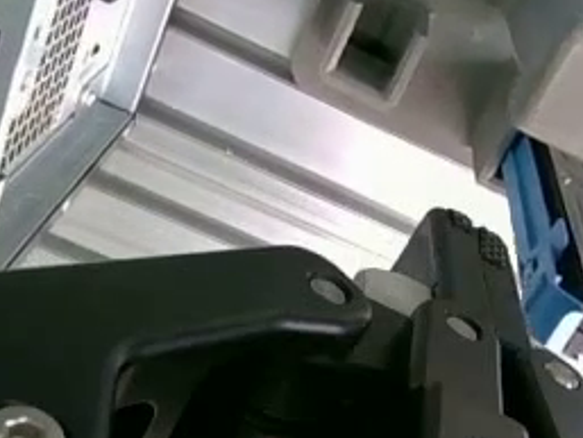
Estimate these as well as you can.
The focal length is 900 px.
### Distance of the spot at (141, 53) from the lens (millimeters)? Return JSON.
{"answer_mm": 367}

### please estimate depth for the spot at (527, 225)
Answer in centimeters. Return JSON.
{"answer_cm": 27.3}

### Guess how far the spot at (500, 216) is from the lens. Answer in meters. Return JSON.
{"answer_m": 0.386}

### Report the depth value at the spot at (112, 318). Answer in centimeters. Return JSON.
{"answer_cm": 9.4}

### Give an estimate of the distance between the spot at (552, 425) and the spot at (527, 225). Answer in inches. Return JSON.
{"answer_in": 6.8}

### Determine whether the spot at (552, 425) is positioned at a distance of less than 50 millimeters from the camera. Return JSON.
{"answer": false}

